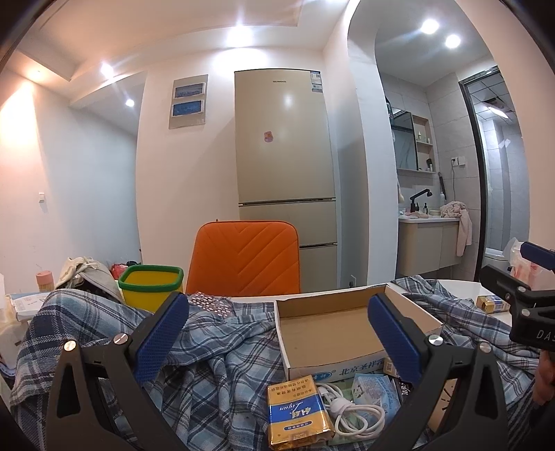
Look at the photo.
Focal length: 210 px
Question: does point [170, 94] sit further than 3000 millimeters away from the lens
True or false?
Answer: false

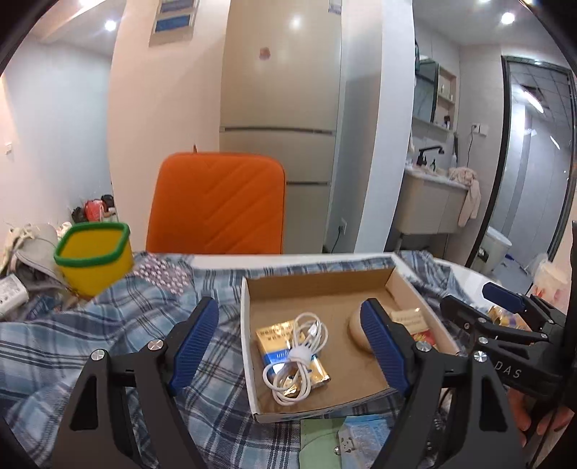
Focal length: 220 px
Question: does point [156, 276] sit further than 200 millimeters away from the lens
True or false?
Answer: true

